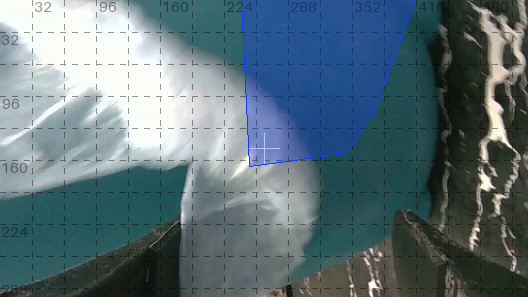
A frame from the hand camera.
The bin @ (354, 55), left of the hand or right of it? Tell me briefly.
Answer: right
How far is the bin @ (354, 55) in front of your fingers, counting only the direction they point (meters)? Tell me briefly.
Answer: Looks like 0.079 m.
